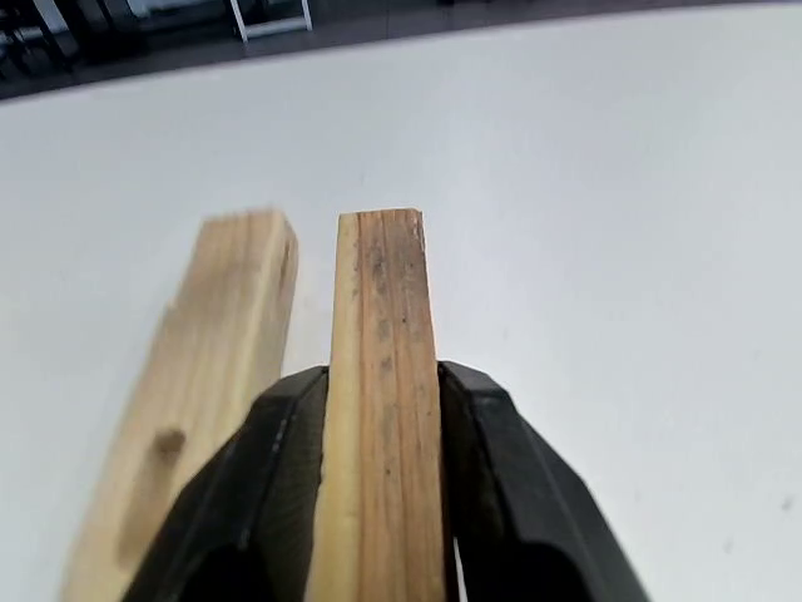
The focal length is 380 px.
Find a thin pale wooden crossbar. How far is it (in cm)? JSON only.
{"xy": [380, 282], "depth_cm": 11.3}
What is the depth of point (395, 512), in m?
0.076
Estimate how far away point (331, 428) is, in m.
0.087
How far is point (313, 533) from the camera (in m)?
0.077
